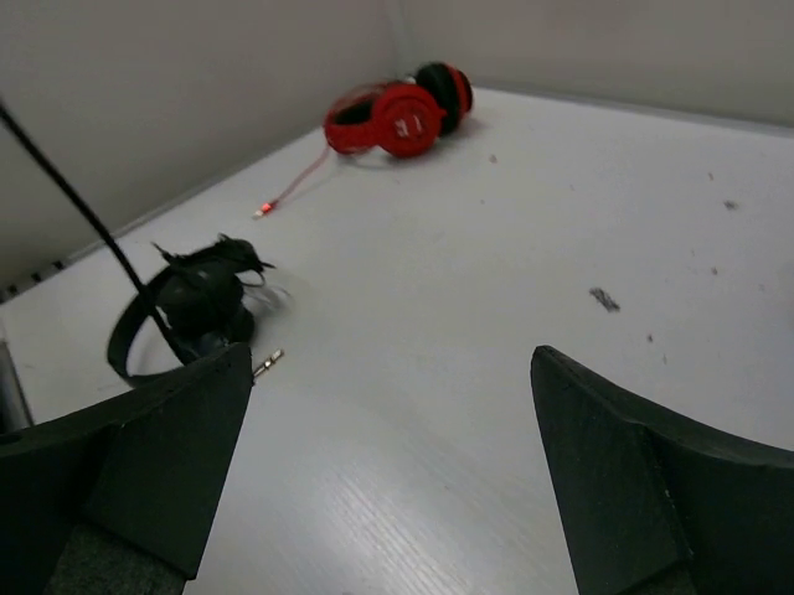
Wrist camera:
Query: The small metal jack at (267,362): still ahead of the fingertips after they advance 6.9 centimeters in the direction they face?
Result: yes
